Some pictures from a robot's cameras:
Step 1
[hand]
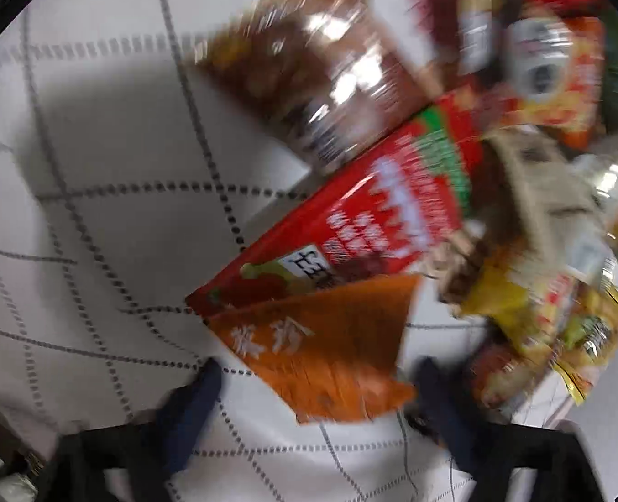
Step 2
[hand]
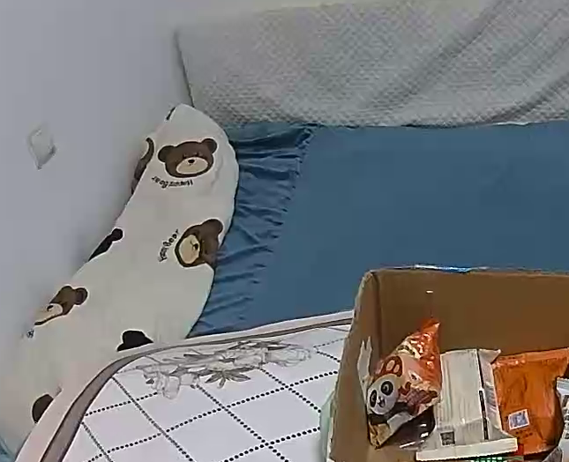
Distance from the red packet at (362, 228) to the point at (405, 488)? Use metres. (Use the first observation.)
0.24 m

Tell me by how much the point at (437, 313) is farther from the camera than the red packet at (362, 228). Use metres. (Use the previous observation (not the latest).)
0.04 m

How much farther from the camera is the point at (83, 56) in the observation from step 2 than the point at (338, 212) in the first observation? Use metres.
1.26 m

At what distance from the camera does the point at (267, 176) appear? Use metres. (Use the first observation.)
0.09 m

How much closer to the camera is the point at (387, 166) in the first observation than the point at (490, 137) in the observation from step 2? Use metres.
1.42 m

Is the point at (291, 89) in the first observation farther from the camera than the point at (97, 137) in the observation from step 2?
no

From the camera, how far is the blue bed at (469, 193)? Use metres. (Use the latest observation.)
1.30 m

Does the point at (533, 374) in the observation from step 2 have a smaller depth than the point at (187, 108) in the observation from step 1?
no

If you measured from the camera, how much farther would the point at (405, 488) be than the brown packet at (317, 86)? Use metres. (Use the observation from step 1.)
0.09 m

